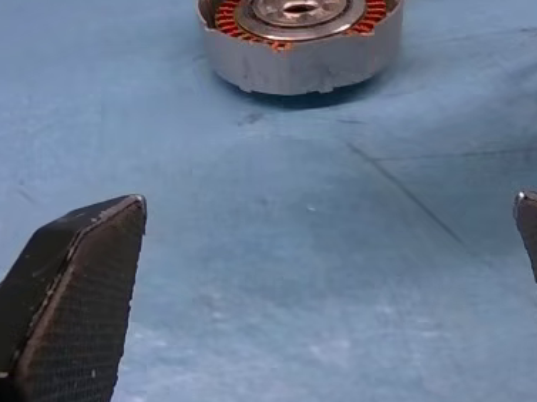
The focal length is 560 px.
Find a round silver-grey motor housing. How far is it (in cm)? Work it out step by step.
Location: (309, 26)
Edge pixels: (203, 28), (402, 19)
Span in the image = sqrt((402 - 203)**2 + (28 - 19)**2) = 199 px
Real span ~ 9.2 cm
Distance = focal length * real span / span in the image = 560 * 9.2 / 199 = 25.9 cm
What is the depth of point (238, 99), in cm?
26.0
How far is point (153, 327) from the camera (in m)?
0.171
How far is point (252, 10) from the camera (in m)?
0.267
